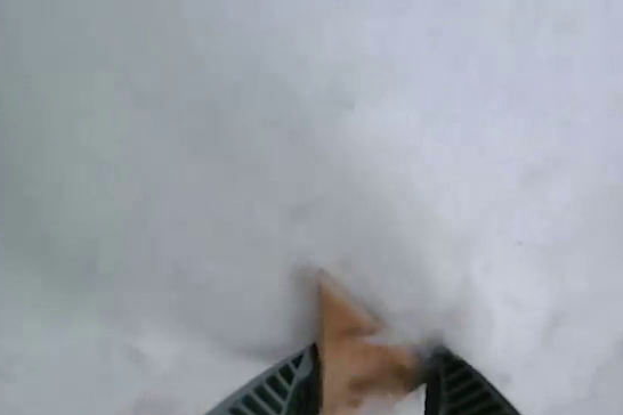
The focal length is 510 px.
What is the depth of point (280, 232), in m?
0.104
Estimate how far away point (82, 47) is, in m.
0.090
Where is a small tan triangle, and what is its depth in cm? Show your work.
Pixel: (349, 342)
Edge pixels: (321, 365), (422, 362)
Apparent size = sqrt((422 - 321)^2 + (365 - 362)^2) = 101 px
Physical size: about 2.3 cm
Distance from the camera = focal length * physical size / apparent size = 510 * 2.3 / 101 = 11.6 cm
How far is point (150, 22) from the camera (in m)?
0.089
